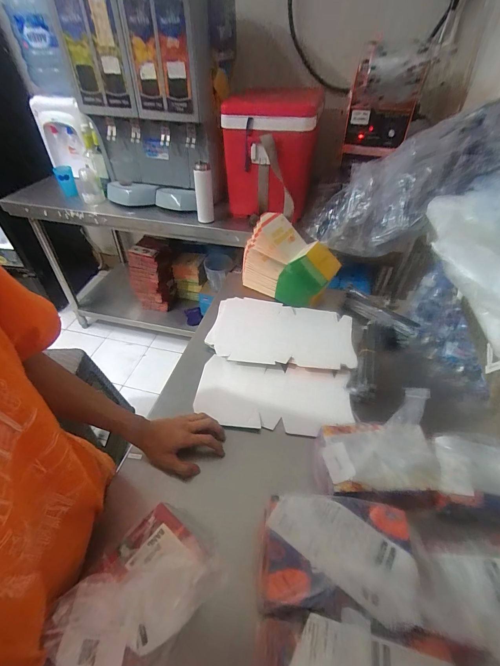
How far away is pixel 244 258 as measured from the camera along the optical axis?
0.889 meters

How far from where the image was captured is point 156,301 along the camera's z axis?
6.339ft

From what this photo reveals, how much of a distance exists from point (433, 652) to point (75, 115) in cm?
203.6

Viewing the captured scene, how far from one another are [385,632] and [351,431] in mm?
262

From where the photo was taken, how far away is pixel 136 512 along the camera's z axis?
20.60 inches

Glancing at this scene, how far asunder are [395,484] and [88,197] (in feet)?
5.300

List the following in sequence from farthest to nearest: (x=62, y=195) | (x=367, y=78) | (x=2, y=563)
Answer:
(x=62, y=195)
(x=367, y=78)
(x=2, y=563)

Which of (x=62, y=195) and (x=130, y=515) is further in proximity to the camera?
(x=62, y=195)

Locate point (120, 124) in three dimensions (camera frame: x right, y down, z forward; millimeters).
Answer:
(-521, -839, 1241)

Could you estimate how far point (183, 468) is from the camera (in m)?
0.535

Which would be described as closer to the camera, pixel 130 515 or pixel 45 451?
pixel 45 451

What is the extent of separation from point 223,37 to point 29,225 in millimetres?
1222

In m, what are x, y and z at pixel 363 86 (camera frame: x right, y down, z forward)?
(0.409, -0.889, 1.112)

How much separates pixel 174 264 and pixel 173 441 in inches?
59.36

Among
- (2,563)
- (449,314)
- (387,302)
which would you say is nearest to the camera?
(2,563)

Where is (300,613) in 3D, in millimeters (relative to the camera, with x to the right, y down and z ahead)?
(55, 307, 337)

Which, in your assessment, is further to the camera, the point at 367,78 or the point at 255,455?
the point at 367,78

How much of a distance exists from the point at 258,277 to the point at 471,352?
0.555 metres

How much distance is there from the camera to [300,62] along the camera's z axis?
1.677 meters

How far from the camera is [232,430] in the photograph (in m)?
0.608

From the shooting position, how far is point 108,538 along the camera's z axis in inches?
19.66

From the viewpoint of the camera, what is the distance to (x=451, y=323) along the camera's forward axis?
76.9cm

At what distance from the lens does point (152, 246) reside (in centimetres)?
185.7
